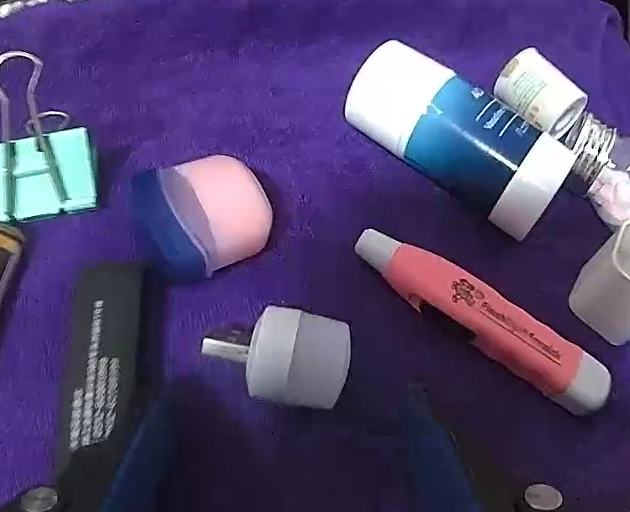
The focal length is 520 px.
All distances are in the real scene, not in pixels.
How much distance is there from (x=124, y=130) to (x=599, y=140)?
174 millimetres

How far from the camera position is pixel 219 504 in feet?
0.374

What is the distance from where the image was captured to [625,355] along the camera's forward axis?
0.152 meters

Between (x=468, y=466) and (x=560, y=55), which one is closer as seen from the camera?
(x=468, y=466)

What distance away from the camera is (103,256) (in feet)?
0.479

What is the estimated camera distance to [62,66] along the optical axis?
173 mm

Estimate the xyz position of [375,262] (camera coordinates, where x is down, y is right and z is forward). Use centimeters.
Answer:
(0.2, 1.8, 15.0)

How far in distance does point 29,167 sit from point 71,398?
7.6cm

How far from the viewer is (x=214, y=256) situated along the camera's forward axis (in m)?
0.139

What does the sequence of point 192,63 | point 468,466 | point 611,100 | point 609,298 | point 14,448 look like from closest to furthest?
point 468,466
point 14,448
point 609,298
point 192,63
point 611,100

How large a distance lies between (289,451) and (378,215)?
8.1cm

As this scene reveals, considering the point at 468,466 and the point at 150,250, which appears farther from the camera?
the point at 150,250

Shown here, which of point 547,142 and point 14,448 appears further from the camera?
point 547,142

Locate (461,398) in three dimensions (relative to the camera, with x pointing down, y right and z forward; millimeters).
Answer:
(40, 41, 138)

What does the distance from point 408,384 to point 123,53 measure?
15.8cm

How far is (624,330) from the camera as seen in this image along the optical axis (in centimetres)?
14.5

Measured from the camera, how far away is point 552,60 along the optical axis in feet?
0.751

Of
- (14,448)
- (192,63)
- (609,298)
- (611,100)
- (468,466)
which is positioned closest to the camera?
(468,466)

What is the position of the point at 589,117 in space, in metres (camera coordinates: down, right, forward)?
(-0.052, 0.104, 0.171)

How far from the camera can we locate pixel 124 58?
0.594ft

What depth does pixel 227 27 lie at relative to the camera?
0.190 m

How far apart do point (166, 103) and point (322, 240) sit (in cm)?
8.2
